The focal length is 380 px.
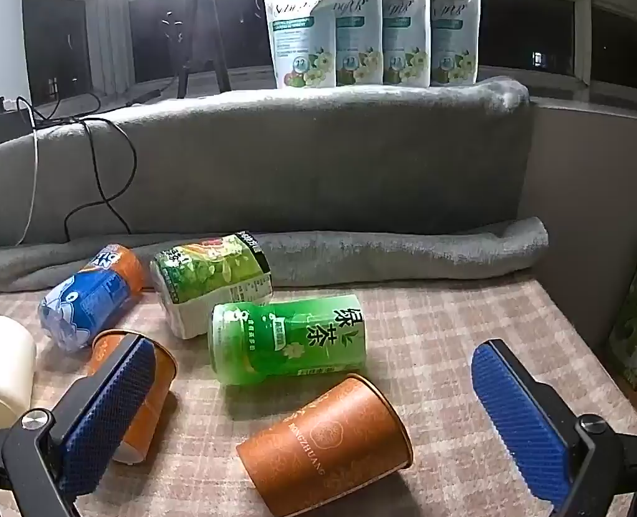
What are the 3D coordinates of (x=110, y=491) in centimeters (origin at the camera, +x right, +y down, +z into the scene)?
(-14.1, 16.3, 20.0)

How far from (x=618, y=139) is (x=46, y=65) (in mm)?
1221

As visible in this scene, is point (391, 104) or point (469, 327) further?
point (391, 104)

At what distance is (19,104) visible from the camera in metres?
0.38

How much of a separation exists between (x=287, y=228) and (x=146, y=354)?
1.113 ft

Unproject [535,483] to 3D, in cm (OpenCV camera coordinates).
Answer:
(4.9, 5.2, 6.6)

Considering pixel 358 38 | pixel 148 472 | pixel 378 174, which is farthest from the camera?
pixel 358 38

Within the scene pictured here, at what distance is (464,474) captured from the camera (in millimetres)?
209

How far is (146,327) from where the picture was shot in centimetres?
36.1

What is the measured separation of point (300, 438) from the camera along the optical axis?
188 millimetres

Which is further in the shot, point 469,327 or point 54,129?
point 54,129

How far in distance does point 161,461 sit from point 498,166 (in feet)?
1.45

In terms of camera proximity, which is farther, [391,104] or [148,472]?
[391,104]

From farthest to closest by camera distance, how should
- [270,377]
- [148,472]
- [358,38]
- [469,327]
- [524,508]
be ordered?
[358,38] > [469,327] > [270,377] > [148,472] > [524,508]

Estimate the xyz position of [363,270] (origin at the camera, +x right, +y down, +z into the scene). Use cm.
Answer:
(4.7, 1.3, 40.3)

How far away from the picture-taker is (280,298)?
39.9 cm

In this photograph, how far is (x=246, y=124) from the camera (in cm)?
37.9

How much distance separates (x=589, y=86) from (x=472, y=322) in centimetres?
123.8

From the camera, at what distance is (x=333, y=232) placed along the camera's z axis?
40.9 centimetres

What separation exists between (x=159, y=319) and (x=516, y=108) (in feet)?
1.47

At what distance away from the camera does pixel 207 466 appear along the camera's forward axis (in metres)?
0.23

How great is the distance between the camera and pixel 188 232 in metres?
0.44

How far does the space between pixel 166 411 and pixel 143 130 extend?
0.29 meters
